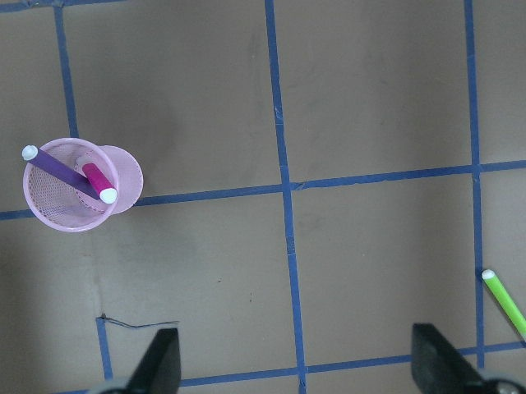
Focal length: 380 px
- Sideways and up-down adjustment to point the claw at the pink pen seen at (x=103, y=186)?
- Left by 0.17 m / up by 0.04 m.
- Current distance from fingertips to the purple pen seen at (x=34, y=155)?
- 0.28 m.
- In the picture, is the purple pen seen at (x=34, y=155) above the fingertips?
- Yes.
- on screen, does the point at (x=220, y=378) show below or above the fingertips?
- Below.
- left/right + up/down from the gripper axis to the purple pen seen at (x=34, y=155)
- Left by 0.21 m / up by 0.07 m.
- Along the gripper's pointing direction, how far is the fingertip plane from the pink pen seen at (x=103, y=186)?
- 0.21 m.
